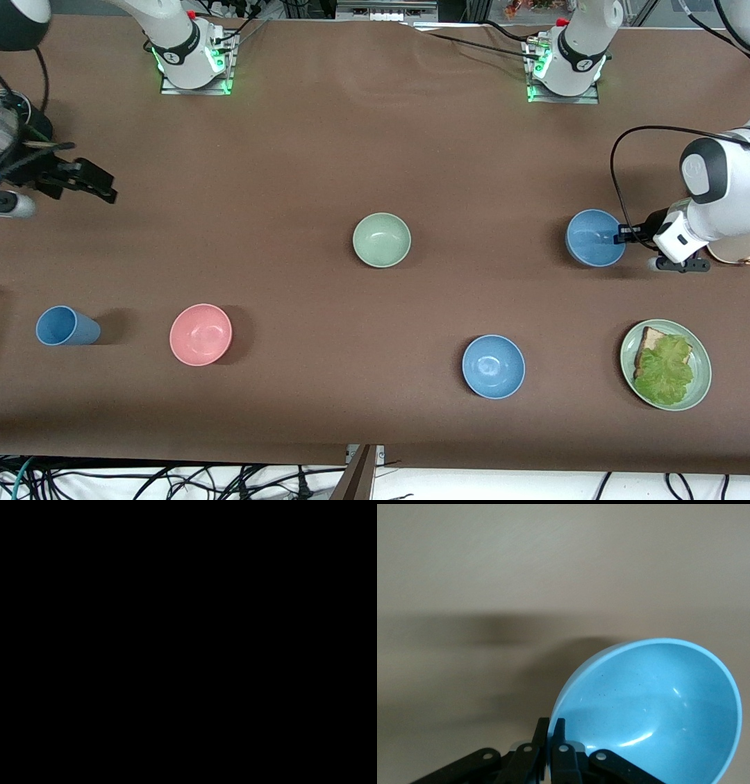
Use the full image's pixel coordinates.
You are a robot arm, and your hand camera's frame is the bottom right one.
[request] Estimate the real-world distance between the bowl at (x=650, y=708) and pixel (x=598, y=515).
(A) 12.9 in (B) 6.5 in (C) 9.2 in
[reply] B
[request] Depth to pixel (x=674, y=756), please.
(A) 6.6 in (B) 3.9 in
[reply] A
[request] what is distance of pixel (x=567, y=738) to the camera
(A) 4.1 in (B) 2.5 in (C) 1.6 in (D) 6.5 in
[reply] D
[request] What distance is there between pixel (x=455, y=533) and pixel (x=590, y=560)?
(A) 38.5 in (B) 4.4 in (C) 9.1 in (D) 18.7 in
[reply] B
